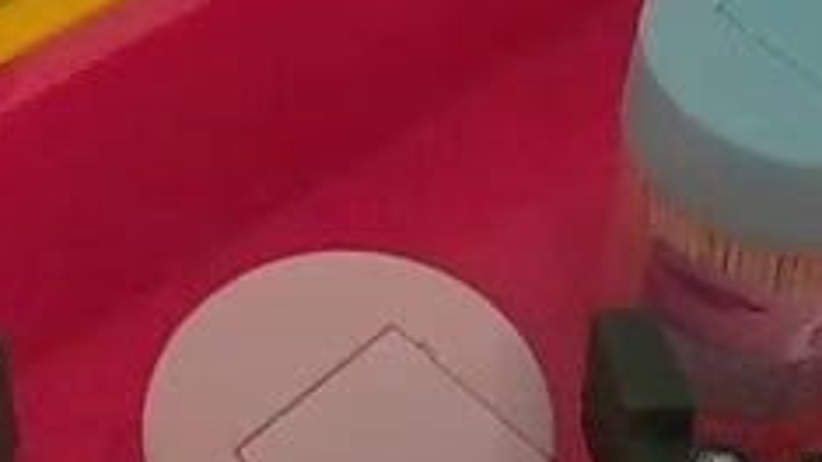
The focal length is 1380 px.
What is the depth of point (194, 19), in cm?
23.7
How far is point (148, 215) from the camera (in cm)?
25.8
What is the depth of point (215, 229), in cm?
27.4
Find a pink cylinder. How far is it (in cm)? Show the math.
Position in the image: (344, 446)
Opposite edges: (145, 442), (554, 442)
Size in pixels = 554 - 145 = 409 px
Physical size ≈ 4.8 cm
Depth = focal length × physical size / size in pixels = 1380 × 4.8 / 409 = 16.2 cm
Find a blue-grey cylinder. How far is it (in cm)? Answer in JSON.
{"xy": [806, 110], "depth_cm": 19.3}
